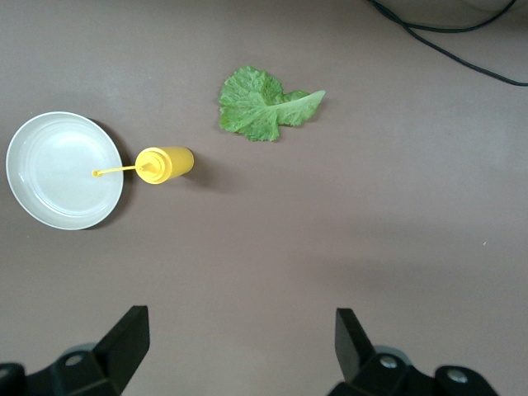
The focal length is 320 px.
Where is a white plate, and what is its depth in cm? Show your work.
Location: (55, 150)
Endpoints: (64, 112), (64, 228)
Span in pixels = 228 - 112 = 116 px
Actual span: about 19.8 cm
Depth = focal length * actual span / span in pixels = 320 * 19.8 / 116 = 54.6 cm
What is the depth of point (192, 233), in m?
0.57
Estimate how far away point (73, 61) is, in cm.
52.8
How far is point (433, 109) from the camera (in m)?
0.53
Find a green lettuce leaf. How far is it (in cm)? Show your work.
Location: (256, 106)
Endpoints: (221, 93), (303, 121)
Span in pixels = sqrt((303 - 221)^2 + (121 - 93)^2) = 87 px
Actual span: about 14.2 cm
Depth = focal length * actual span / span in pixels = 320 * 14.2 / 87 = 52.2 cm
